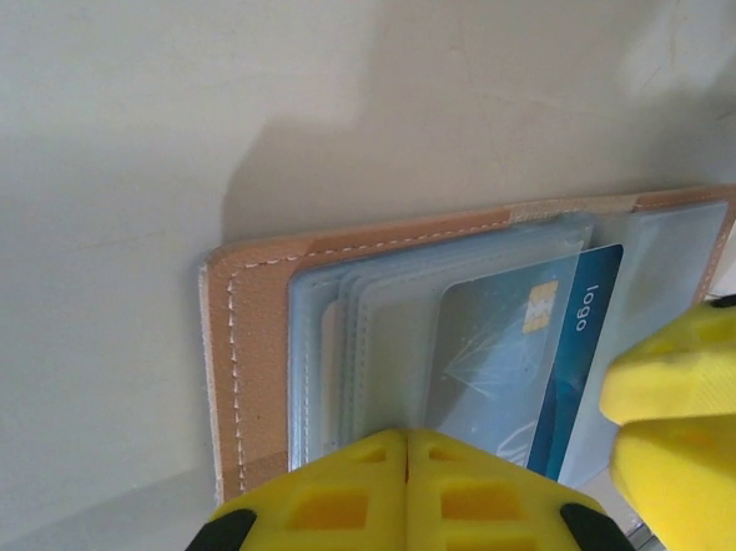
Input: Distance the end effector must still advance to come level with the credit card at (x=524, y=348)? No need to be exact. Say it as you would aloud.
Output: eighteen millimetres
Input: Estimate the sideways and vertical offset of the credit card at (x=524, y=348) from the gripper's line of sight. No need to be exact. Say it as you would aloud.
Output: right by twenty-five millimetres, up by twelve millimetres
